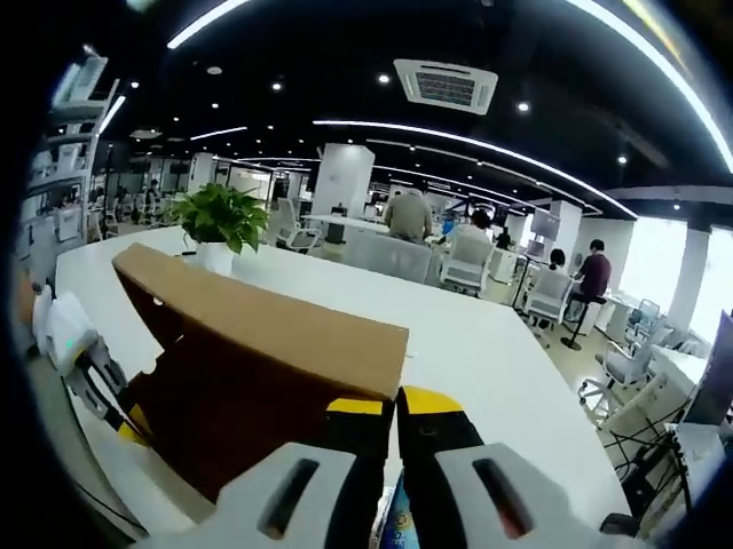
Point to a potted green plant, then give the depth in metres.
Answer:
(220,217), 0.611 metres

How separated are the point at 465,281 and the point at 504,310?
1.481m

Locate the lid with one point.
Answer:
[263, 343]

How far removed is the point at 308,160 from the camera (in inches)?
215.82

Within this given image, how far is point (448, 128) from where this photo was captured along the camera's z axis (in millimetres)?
3463

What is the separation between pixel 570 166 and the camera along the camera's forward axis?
312.3cm

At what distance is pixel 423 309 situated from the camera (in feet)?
2.700

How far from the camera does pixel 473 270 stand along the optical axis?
2.411m

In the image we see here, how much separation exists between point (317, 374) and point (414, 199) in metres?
2.722

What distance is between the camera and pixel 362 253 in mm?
1385

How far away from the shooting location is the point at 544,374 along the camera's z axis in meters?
0.520

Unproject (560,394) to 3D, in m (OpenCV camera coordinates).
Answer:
(0.436, 0.286, 0.435)

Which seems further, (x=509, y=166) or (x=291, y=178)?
(x=291, y=178)

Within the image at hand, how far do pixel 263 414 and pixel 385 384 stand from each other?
8.3 centimetres

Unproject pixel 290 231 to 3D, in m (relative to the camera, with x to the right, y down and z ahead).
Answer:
(-1.123, -0.564, 2.644)

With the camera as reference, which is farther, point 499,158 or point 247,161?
point 247,161

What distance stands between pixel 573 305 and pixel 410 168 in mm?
4981

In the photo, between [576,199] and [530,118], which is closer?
[530,118]

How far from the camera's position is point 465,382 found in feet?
1.525
